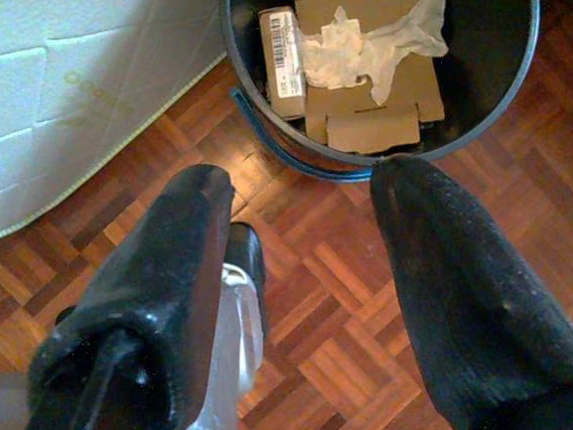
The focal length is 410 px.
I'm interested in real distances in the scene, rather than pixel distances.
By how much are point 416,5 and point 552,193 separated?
420mm

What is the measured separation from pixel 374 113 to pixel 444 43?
114mm

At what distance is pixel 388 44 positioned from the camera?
18.80 inches

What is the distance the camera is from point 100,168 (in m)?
0.634

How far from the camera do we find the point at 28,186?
0.568 m

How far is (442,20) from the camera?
0.454 m

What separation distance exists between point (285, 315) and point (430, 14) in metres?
0.474

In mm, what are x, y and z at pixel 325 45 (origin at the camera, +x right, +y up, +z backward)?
(48, 205, -487)

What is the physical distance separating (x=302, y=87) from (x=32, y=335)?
584 millimetres

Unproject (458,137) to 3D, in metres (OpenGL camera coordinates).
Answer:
(0.173, 0.077, -0.399)

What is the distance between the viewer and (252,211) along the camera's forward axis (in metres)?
0.661

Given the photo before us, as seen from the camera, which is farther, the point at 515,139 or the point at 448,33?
the point at 515,139

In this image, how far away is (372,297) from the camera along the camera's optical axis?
2.154ft

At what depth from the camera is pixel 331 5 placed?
0.483m

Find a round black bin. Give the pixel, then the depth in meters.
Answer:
(380, 66), 0.478 meters

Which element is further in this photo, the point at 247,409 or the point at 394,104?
the point at 247,409

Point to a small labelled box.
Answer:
[280,52]

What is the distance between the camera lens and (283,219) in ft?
2.163

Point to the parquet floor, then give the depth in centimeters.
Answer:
(350, 299), 65.9 centimeters

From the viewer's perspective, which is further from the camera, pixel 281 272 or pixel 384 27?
pixel 281 272
